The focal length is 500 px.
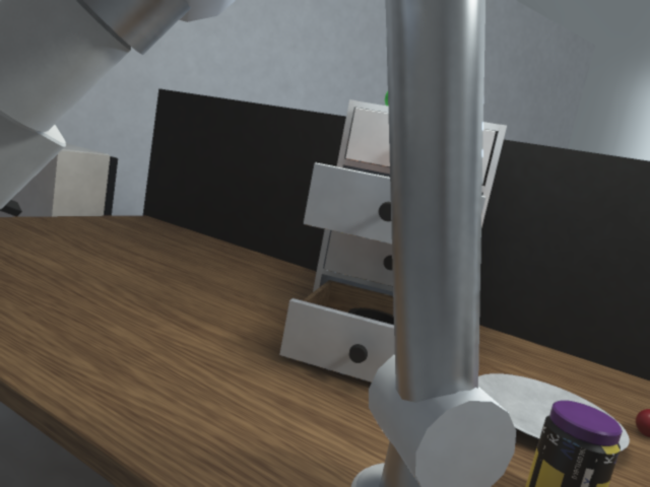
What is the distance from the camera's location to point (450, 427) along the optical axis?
0.394 metres

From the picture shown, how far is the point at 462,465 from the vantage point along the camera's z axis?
0.406 m

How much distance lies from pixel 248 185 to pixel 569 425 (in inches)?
46.92

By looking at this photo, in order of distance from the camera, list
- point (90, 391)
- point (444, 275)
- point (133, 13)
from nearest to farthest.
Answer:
point (133, 13) → point (444, 275) → point (90, 391)

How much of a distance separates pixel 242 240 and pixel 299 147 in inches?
13.64

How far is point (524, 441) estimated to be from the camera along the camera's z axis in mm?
687

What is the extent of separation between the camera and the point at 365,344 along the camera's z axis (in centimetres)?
74.7

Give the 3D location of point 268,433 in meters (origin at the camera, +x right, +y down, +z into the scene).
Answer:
(-0.066, 0.223, 0.590)

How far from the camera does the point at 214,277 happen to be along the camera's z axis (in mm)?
1182

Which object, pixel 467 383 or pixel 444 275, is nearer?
pixel 444 275

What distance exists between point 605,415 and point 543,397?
0.994 ft

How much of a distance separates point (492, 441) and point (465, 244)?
0.547ft

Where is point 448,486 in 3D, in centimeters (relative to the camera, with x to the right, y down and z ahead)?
(10.0, 19.7, 40.6)

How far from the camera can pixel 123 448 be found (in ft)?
1.685

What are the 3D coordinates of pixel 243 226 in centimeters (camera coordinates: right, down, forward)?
(-25.3, -5.2, 155.7)

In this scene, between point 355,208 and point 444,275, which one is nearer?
point 444,275

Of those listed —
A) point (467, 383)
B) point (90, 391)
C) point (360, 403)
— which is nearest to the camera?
point (467, 383)

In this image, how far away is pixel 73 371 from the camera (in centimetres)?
64.3

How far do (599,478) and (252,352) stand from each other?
19.61 inches

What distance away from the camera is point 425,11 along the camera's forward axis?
0.337 m

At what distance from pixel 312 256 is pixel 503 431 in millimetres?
1049

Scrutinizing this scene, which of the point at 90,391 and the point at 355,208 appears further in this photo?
the point at 355,208

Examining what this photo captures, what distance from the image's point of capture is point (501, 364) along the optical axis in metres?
0.968
